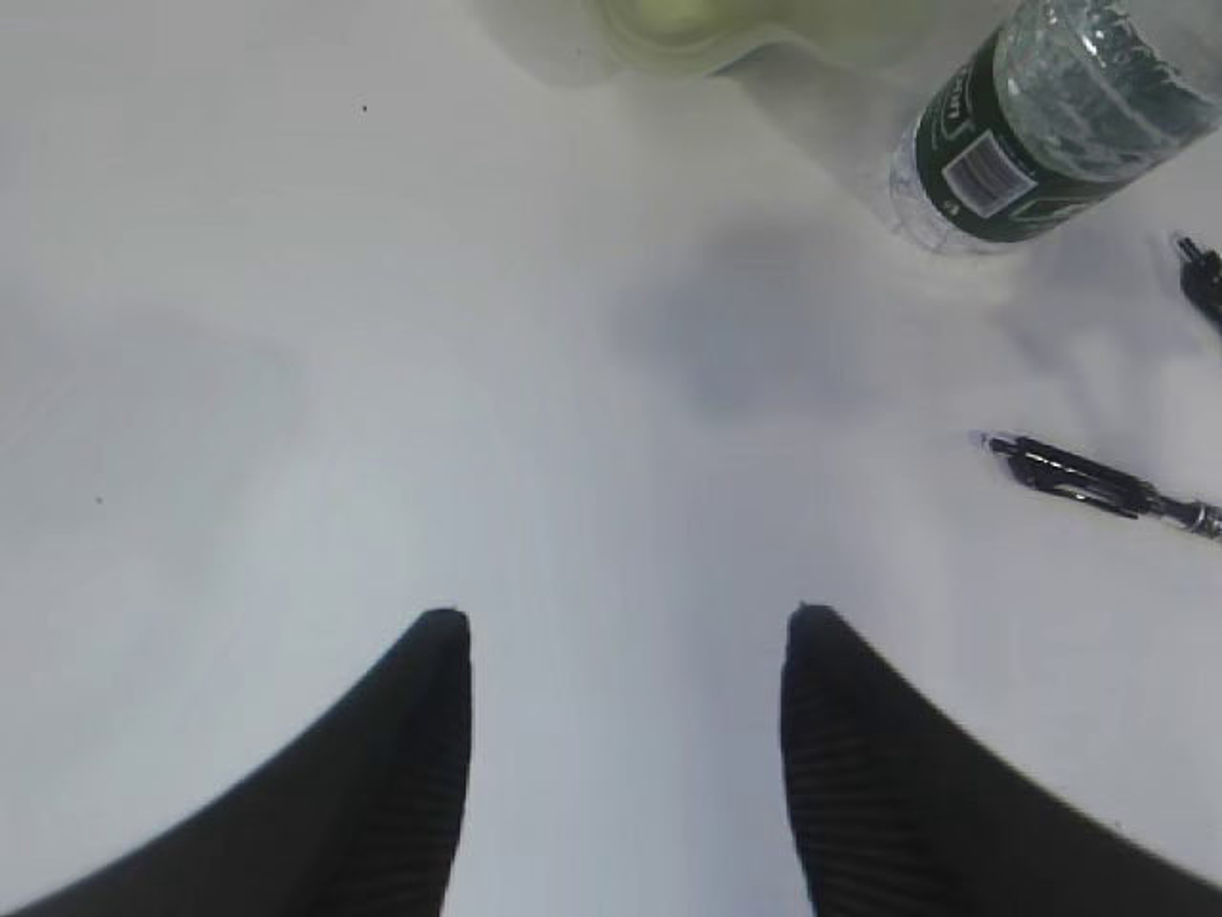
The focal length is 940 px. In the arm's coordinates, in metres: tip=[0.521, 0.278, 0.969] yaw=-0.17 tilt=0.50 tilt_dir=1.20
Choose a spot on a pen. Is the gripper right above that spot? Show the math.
Pen: at (1098, 488)
Where the gripper would land: (556, 592)
Gap right in the picture ≈ 0.188 m
Gap up in the picture ≈ 0.037 m
Picture right, in the arm's axes = (cos(yaw), sin(yaw)) = (cos(-0.17), sin(-0.17)) = (0.986, -0.169)
Picture up, in the arm's axes = (-sin(yaw), cos(yaw)) = (0.169, 0.986)
Move = gap right × picture right + gap up × picture up = 0.188 × (0.986, -0.169) + 0.037 × (0.169, 0.986) = (0.192, 0.005) m
Target = tip + move = (0.521, 0.278) + (0.192, 0.005) = (0.713, 0.283) m
Length of the move = √(0.192² + 0.005²) = 0.192 m
Lined up (within 0.02 m)? 0.192 ≥ 0.02, so no
